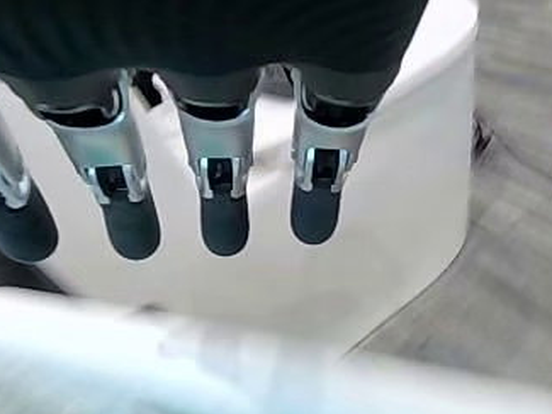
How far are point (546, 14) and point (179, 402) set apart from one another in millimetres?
1171

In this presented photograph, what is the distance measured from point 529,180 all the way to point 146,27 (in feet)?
3.007

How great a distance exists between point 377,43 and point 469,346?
74.5cm

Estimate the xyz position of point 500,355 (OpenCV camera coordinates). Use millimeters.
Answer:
(306, 204, 701)

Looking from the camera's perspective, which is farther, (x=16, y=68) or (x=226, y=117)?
(x=226, y=117)

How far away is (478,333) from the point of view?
737 millimetres

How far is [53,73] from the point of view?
0.224 feet

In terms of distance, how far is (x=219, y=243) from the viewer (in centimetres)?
18.6

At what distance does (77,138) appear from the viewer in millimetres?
117

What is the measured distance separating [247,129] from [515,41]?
3.724 ft

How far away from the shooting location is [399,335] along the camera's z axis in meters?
0.794

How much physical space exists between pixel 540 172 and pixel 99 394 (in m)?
0.811

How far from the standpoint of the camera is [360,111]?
106 millimetres

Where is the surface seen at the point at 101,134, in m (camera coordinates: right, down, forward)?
(-0.036, -0.015, 0.118)

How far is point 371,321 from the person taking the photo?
66.8 centimetres

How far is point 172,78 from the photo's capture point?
8.5 centimetres

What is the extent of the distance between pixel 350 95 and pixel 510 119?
99.2 centimetres

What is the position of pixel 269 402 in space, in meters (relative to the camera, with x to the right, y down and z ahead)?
(-0.003, 0.079, 0.214)

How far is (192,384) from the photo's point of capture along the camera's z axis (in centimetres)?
23.2
